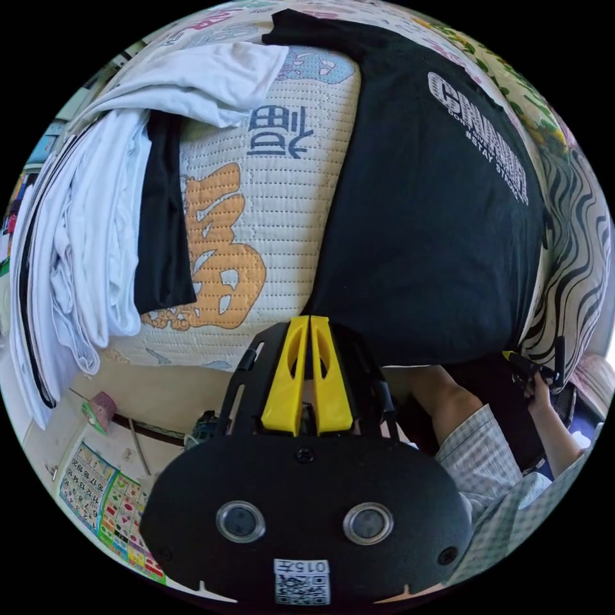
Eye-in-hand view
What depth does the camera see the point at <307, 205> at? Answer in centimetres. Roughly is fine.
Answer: About 19 cm
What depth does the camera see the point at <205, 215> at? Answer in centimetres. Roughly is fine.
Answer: About 18 cm
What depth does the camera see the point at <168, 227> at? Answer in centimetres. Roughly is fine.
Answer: About 15 cm
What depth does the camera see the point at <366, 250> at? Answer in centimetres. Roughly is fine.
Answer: About 22 cm
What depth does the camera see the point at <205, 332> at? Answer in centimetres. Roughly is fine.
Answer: About 22 cm
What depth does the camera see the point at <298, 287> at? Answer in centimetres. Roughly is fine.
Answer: About 23 cm
